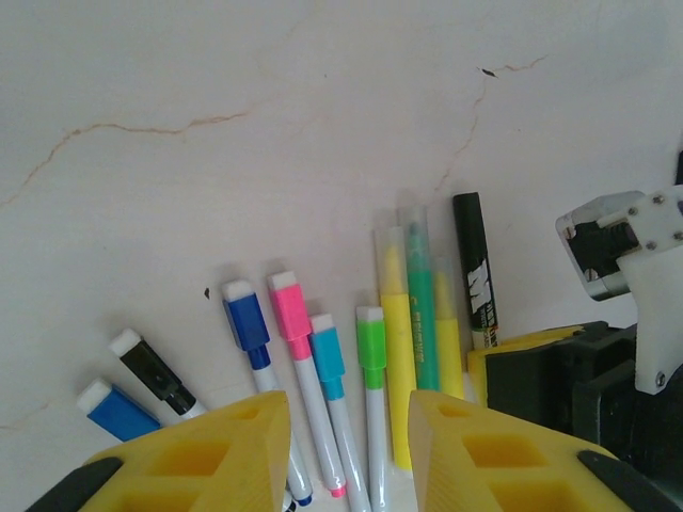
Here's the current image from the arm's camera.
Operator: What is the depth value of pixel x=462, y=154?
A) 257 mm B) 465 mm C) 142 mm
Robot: A
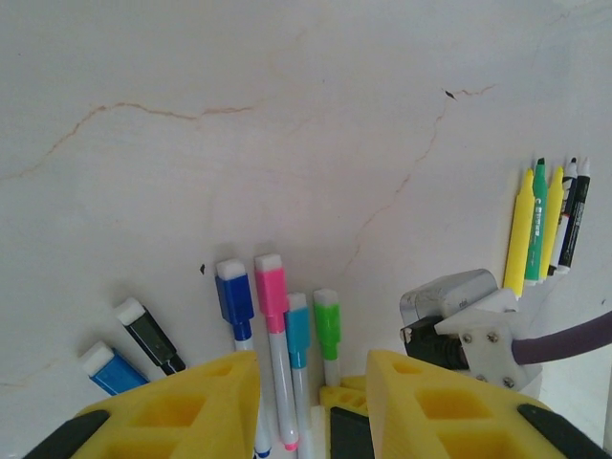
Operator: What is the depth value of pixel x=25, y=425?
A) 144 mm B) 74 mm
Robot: A
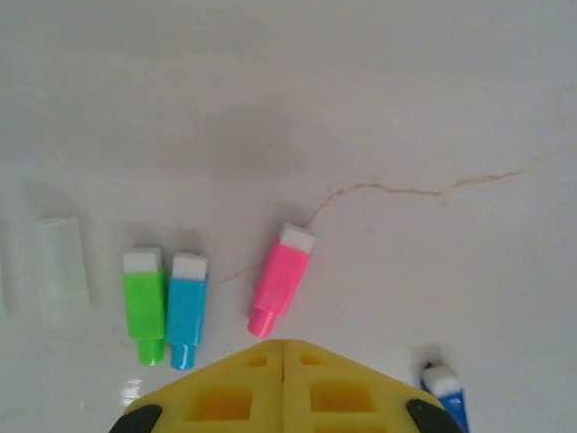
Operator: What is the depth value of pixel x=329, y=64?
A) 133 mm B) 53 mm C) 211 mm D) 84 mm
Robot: A
